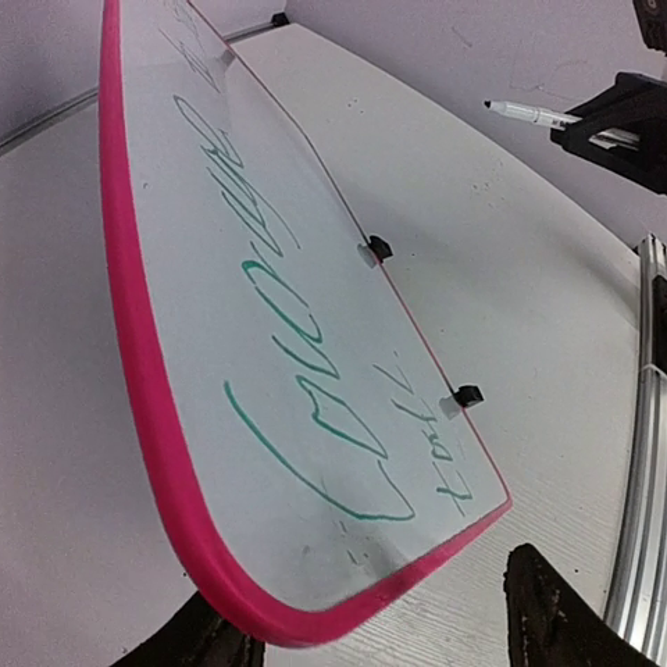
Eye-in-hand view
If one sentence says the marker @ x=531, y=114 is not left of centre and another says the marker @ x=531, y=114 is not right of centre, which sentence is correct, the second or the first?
the first
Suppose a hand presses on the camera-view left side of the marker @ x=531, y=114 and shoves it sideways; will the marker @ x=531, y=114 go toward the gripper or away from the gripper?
away from the gripper
